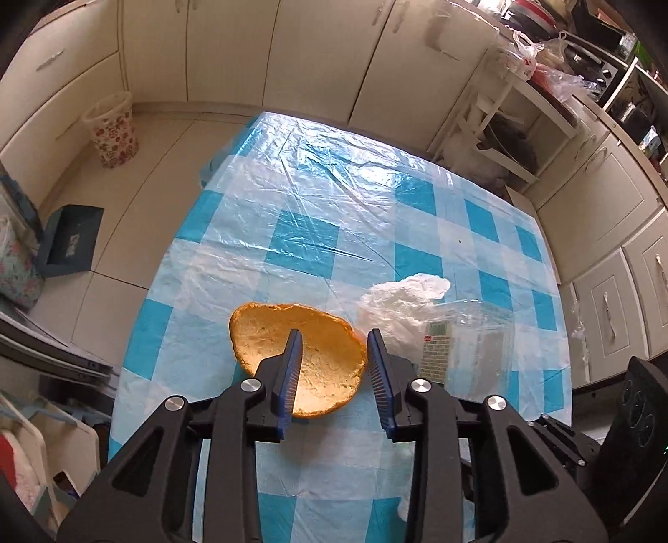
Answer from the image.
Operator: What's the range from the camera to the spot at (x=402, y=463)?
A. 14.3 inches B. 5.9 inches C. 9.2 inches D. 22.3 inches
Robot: B
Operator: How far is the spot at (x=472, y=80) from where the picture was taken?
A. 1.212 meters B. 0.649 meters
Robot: B
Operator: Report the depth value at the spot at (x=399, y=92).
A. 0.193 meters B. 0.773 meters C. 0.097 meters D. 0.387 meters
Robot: B
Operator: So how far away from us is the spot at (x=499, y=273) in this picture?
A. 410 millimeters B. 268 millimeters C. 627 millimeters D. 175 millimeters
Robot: B
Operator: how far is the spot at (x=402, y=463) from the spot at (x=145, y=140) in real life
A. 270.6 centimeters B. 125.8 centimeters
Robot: B
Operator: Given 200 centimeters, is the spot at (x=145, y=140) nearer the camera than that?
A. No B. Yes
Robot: B
